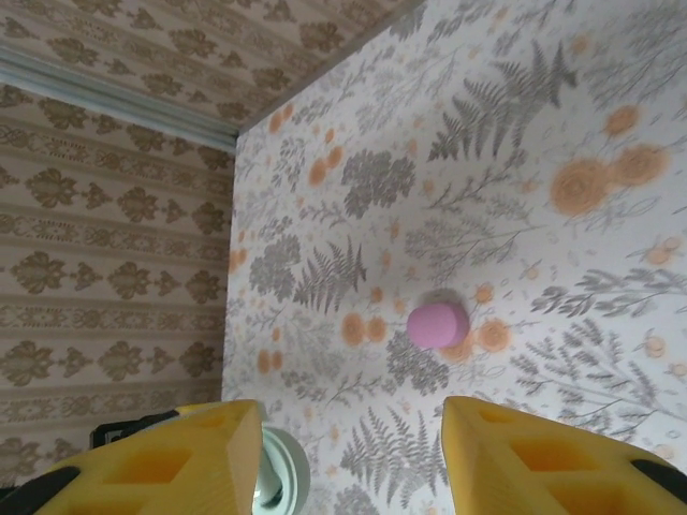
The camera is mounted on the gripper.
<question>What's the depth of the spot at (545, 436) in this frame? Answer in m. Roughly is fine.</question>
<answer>The depth is 0.07 meters.</answer>
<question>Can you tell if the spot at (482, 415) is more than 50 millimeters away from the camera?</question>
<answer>yes</answer>
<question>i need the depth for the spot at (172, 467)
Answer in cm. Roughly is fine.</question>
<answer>About 7 centimeters from the camera.</answer>
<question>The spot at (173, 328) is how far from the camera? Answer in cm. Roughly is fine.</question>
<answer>79 centimeters.</answer>
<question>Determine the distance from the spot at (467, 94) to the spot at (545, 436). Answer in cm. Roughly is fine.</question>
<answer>I get 42 centimeters.</answer>
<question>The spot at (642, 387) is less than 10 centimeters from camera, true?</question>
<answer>no</answer>
